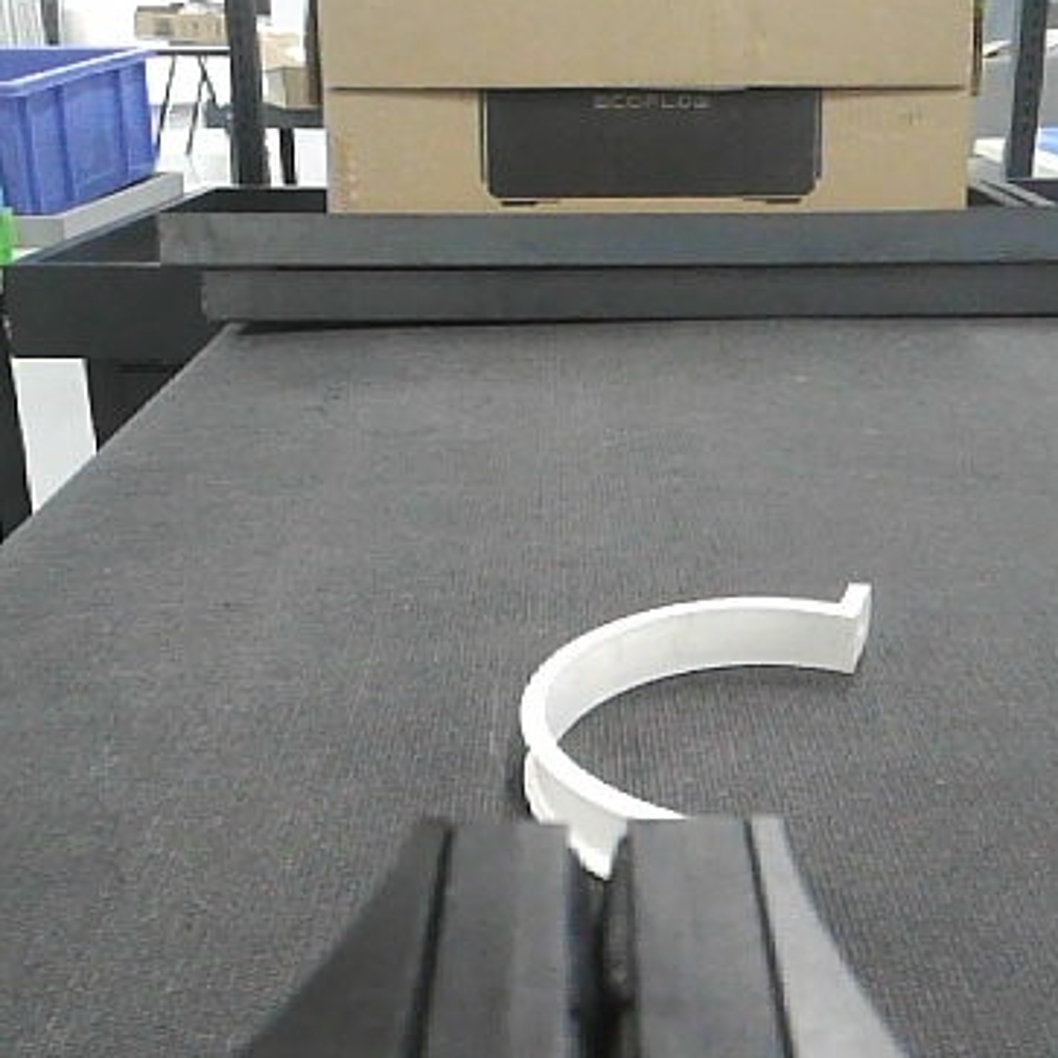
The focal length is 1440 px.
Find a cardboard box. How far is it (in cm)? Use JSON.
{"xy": [549, 51], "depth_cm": 101.9}
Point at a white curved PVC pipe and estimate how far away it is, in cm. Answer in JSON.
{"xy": [715, 633], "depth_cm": 51.4}
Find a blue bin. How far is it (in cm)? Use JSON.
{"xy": [42, 118], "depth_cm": 165.4}
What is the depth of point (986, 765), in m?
0.453
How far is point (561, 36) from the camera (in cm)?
101.6
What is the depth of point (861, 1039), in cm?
8.5
